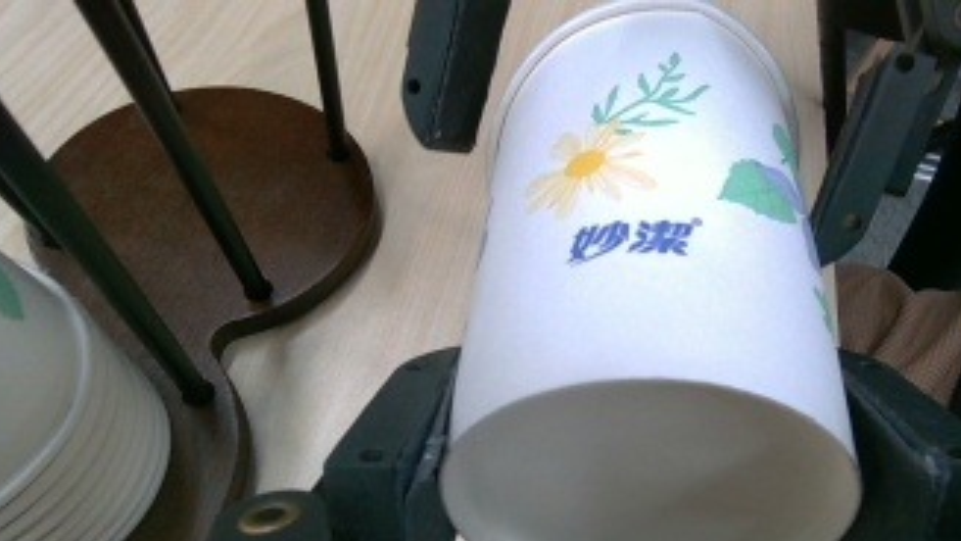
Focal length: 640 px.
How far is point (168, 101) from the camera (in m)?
0.137
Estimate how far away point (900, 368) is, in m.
0.308
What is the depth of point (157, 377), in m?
0.180
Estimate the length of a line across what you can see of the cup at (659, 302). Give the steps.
Physical size ≈ 4.2 cm
Endpoints: (471, 302), (827, 302)
Size in the image = 827 − 471 = 356 px
